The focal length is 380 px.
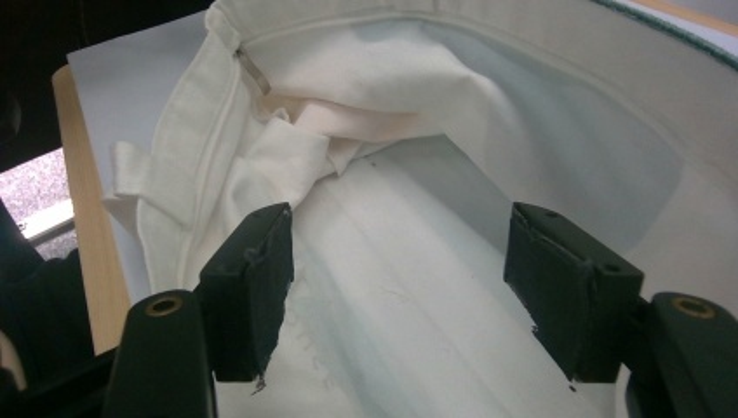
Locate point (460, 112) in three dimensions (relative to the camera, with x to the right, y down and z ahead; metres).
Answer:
(0.049, -0.051, 0.202)

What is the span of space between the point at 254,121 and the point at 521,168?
17.1 cm

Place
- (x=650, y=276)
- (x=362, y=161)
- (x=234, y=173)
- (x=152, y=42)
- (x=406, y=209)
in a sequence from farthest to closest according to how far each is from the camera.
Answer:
(x=152, y=42)
(x=362, y=161)
(x=406, y=209)
(x=234, y=173)
(x=650, y=276)

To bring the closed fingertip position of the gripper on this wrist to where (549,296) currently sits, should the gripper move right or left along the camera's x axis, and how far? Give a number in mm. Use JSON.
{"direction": "right", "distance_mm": 30}

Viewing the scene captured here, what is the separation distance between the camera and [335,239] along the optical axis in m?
0.23

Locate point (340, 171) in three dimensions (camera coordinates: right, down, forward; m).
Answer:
(-0.019, -0.025, 0.260)

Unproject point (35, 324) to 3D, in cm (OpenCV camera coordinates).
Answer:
(-28.9, 10.1, 32.6)

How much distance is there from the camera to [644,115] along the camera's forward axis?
138 mm

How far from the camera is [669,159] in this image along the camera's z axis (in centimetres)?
13.8

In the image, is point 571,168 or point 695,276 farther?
point 571,168

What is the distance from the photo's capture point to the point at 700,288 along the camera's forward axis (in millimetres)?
137

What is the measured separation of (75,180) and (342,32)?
25.4cm

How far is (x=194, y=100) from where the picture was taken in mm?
199

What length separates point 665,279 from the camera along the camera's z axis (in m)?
0.15

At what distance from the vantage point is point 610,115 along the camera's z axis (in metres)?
0.16

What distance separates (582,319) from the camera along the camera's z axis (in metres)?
0.07

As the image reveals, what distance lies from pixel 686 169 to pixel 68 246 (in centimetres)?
133.9

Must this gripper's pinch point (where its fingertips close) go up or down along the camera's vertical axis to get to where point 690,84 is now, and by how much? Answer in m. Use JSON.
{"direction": "up", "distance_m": 0.046}

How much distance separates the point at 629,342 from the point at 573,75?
0.13 meters

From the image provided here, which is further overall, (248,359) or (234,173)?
(234,173)

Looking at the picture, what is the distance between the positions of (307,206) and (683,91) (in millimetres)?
196

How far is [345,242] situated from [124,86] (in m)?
0.30

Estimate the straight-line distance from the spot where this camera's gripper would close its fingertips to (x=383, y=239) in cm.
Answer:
11.9

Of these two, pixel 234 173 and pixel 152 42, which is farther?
pixel 152 42

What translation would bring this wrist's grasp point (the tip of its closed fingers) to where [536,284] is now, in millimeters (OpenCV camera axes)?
(30, 11, -26)

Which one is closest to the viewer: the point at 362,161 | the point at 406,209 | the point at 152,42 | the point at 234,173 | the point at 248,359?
the point at 248,359

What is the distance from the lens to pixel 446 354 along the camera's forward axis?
186mm
